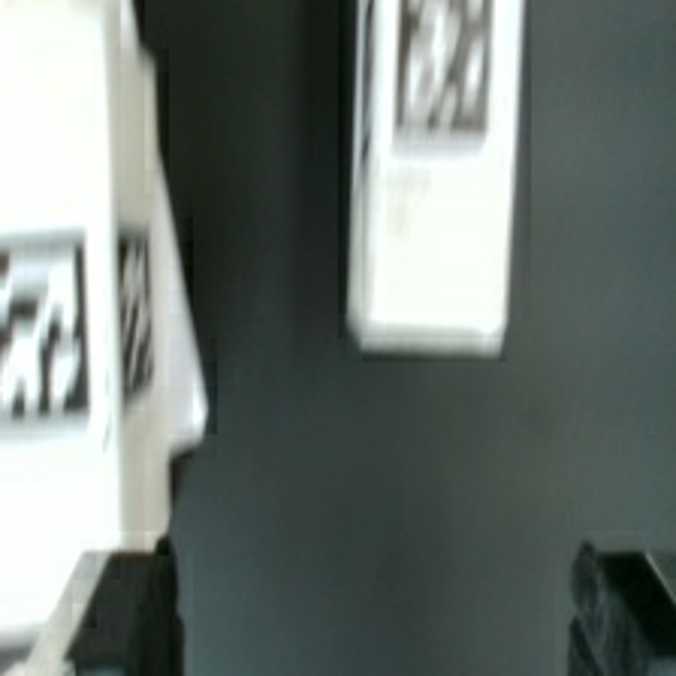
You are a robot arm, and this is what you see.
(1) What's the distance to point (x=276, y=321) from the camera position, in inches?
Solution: I'd estimate 5 in.
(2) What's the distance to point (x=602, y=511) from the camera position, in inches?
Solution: I'd estimate 5 in.
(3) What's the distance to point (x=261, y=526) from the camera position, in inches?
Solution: I'd estimate 5 in.
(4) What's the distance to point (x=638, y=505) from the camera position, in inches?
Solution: I'd estimate 5 in.
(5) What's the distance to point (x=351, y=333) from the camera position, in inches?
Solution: I'd estimate 5 in.
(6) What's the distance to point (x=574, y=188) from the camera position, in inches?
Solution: I'd estimate 5 in.
